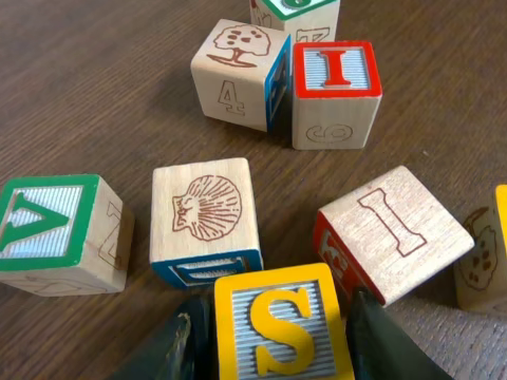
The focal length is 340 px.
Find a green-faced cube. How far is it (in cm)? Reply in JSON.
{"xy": [53, 251], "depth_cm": 9.5}
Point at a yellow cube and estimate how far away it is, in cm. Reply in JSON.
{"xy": [281, 337], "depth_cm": 8.1}
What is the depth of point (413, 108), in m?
0.153
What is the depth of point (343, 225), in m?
0.093
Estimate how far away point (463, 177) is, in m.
0.135
